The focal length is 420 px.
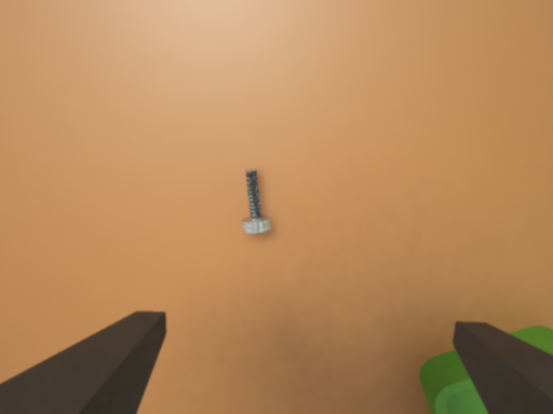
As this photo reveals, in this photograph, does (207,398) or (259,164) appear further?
(207,398)

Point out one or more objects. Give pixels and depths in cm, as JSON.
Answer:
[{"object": "bolt", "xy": [254, 205], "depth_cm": 20.5}]

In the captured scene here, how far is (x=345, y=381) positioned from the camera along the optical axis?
23.8cm

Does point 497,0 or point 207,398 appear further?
point 207,398

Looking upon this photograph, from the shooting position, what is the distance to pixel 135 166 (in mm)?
211

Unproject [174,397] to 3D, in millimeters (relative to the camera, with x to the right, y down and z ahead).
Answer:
(-59, 110, 241)

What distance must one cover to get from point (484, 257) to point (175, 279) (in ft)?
0.54

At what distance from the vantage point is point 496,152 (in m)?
0.21

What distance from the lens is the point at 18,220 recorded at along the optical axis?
0.717 ft

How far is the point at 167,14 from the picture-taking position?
19.5 centimetres

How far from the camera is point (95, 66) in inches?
7.90

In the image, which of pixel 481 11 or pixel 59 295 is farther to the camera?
pixel 59 295

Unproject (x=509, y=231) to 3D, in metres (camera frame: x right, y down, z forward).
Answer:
(0.121, 0.013, 0.217)

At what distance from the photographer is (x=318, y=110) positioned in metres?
0.20

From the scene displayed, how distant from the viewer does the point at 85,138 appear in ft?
0.68

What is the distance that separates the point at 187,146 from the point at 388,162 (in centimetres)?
10.1

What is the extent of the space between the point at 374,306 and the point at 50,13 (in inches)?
8.56

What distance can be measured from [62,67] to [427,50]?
174mm
